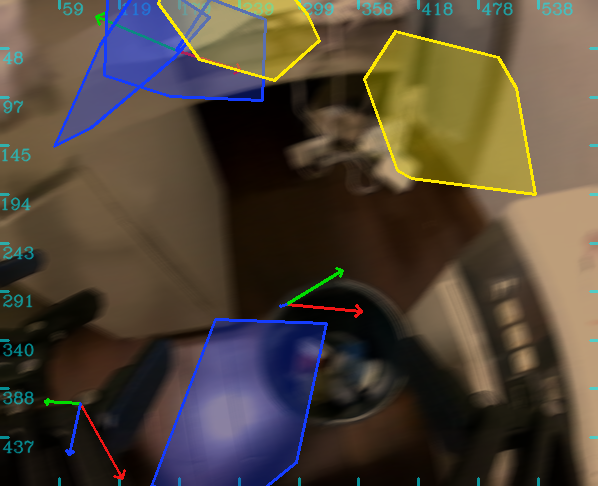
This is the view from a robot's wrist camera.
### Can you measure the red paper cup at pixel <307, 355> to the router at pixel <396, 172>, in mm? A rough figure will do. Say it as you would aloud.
Six hundred eighteen millimetres.

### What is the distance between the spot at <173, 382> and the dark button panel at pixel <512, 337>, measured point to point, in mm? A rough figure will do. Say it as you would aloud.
Seven hundred millimetres.

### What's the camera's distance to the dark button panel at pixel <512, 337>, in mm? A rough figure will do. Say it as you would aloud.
Two hundred sixty-four millimetres.

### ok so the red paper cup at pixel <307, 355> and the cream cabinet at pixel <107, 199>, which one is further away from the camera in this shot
The red paper cup.

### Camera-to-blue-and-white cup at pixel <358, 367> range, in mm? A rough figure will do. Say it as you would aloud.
Five hundred fourteen millimetres.

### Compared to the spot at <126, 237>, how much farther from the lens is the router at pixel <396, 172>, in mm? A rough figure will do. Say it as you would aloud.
Five hundred fifty-two millimetres.

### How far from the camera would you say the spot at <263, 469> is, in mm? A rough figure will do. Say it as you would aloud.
Four hundred seventy-five millimetres.

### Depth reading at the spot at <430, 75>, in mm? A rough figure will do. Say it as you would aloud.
Five hundred nine millimetres.

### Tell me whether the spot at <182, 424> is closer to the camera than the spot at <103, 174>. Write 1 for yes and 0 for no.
0

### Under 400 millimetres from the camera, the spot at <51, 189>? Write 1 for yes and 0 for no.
1

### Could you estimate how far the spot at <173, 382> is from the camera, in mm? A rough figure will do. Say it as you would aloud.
Five hundred eighty-nine millimetres.

